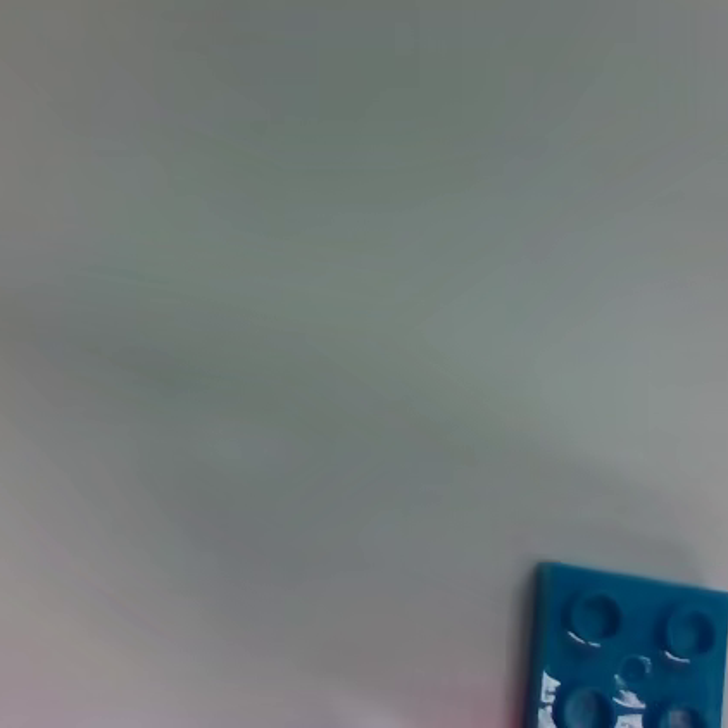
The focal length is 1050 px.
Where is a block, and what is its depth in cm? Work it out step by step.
Position in the image: (630, 651)
Endpoints: (529, 644), (725, 658)
Apparent size = sqrt((725 - 529)^2 + (658 - 644)^2) = 196 px
Physical size: about 3.3 cm
Distance from the camera = focal length * physical size / apparent size = 1050 * 3.3 / 196 = 17.7 cm
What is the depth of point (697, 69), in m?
0.214
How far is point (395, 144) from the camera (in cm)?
21.0
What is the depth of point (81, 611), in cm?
18.9
